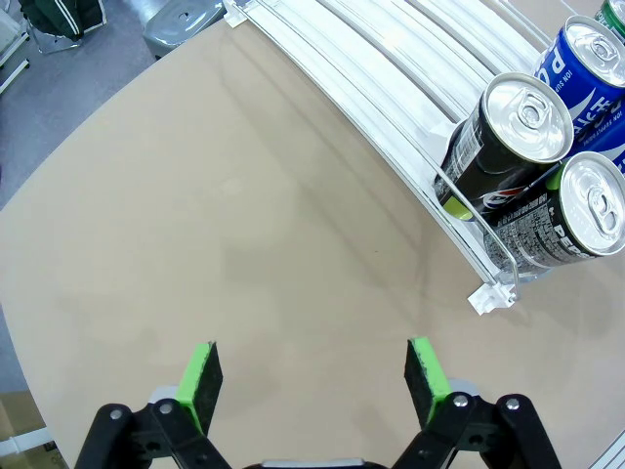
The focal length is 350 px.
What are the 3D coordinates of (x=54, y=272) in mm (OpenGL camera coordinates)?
(-269, -37, -292)

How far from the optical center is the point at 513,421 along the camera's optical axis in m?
0.079

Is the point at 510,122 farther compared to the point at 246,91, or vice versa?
the point at 246,91

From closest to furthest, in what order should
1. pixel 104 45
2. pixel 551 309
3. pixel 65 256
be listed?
pixel 551 309, pixel 65 256, pixel 104 45

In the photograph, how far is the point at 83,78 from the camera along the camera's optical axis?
147.9 centimetres

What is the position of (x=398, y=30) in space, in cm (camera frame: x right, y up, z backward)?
(8.2, 19.8, -29.2)

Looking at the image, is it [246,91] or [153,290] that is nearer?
[153,290]

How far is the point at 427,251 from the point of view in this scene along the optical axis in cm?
25.7

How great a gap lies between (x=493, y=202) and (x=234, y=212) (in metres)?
0.194

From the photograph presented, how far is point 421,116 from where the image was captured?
0.890 feet

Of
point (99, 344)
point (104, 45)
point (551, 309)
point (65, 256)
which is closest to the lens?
point (551, 309)

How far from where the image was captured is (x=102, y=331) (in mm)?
274

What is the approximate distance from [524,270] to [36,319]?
0.449 m

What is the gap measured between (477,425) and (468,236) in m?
0.179

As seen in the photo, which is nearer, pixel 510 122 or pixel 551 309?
pixel 510 122

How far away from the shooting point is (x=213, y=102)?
30.3 centimetres

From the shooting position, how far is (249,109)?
0.296m

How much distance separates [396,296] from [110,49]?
2.016 m

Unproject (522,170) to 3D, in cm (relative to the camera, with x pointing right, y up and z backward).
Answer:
(10.1, 3.2, -14.8)

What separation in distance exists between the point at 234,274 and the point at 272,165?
3.67 inches

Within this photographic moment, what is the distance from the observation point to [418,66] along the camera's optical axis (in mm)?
281

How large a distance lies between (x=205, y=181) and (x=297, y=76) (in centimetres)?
12.5

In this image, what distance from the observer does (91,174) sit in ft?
1.007
